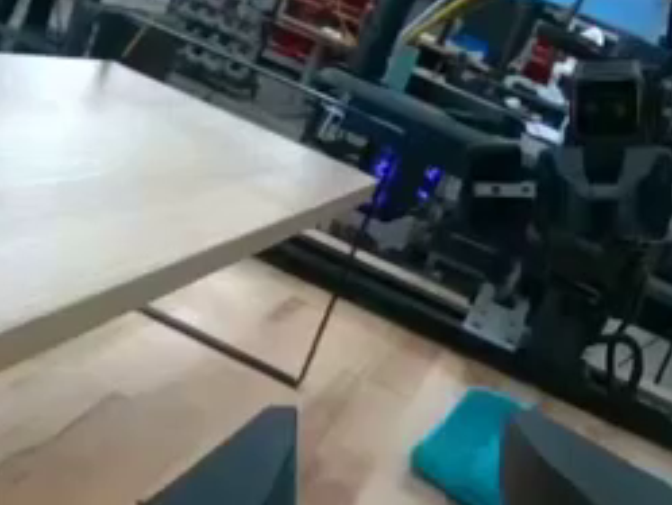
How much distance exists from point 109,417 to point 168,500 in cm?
36.4

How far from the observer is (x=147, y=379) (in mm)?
474

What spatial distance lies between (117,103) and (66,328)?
266 millimetres

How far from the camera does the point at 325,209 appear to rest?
1.394 feet

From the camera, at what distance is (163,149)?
420 millimetres

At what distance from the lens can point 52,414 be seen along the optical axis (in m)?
0.413

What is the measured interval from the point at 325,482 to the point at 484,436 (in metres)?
0.135

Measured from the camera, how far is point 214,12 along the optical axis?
11.927 feet

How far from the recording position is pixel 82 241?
26.7 centimetres

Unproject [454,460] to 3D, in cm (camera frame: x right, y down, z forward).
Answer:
(6.9, 12.2, 50.9)

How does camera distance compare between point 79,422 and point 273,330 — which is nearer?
point 79,422

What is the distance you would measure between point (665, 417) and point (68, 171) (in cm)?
56.0

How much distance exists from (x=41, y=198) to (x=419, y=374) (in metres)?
0.360

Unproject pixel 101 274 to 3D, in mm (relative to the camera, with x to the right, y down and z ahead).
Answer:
(-68, 6, 252)

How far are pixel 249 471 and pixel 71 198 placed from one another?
9.49 inches

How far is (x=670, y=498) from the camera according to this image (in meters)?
0.079

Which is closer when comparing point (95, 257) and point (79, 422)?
point (95, 257)

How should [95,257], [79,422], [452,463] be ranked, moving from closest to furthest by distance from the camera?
[95,257] < [79,422] < [452,463]

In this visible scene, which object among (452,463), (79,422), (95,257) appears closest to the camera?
(95,257)

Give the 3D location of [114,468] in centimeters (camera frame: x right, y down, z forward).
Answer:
(-10.0, 9.7, 38.7)

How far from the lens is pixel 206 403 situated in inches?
18.54

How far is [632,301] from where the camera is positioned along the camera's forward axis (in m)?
0.735
